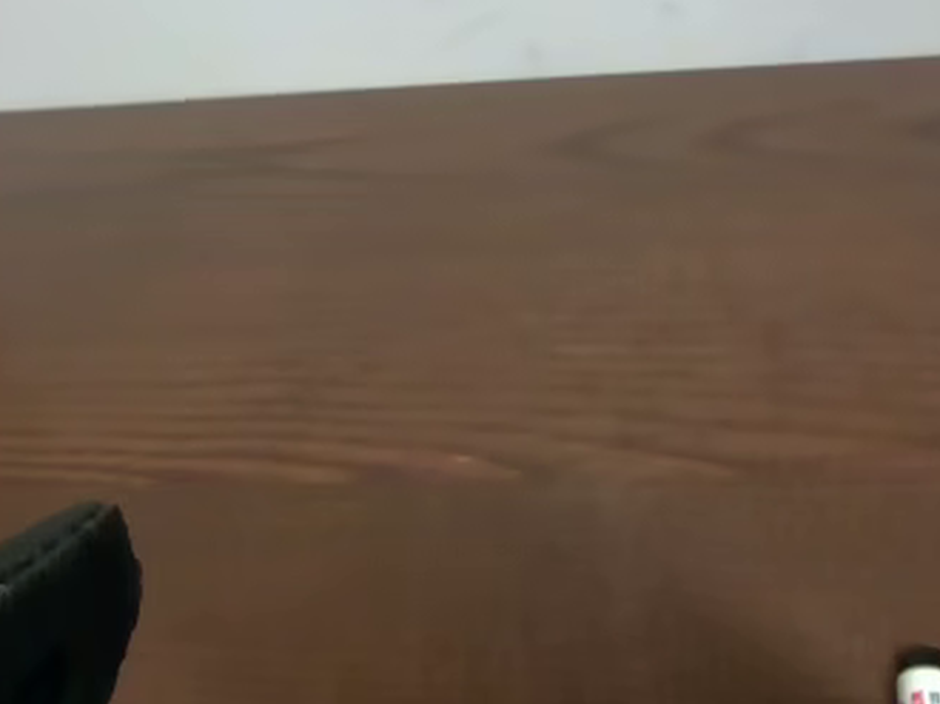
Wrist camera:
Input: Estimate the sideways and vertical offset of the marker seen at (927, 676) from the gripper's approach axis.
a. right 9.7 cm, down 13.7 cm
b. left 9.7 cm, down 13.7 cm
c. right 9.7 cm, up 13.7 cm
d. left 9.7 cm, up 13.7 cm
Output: a. right 9.7 cm, down 13.7 cm
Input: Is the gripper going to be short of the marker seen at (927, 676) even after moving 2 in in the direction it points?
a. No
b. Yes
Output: b. Yes
